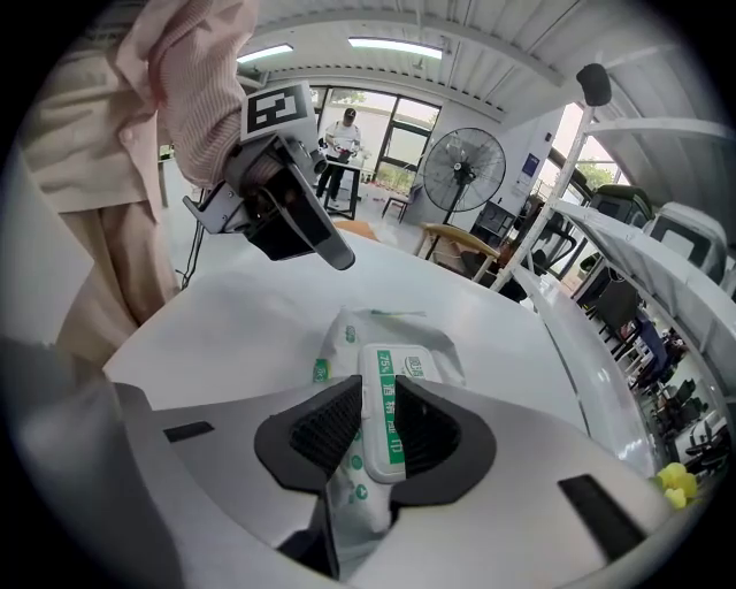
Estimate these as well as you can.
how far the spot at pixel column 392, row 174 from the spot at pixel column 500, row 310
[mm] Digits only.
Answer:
3862
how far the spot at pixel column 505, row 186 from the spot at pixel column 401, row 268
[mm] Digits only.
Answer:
4101
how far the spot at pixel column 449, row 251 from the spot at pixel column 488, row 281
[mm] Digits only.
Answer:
1233
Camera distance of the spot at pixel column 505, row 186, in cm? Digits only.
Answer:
270.2
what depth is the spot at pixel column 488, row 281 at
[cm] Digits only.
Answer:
113.4
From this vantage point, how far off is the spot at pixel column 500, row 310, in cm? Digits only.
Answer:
33.4
